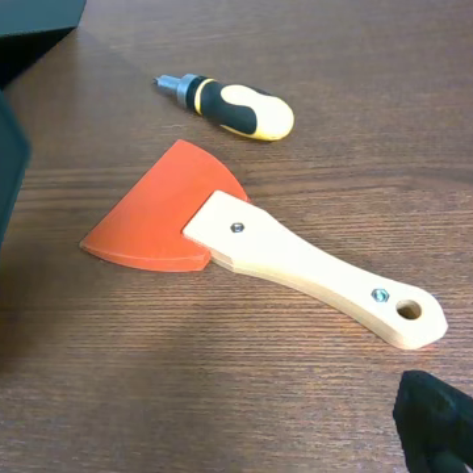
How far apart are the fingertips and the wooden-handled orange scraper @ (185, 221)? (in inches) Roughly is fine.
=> My estimate: 6 inches.
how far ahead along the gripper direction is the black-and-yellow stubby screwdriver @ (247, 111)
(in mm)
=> Roughly 198 millimetres.
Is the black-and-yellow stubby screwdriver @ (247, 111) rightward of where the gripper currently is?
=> yes
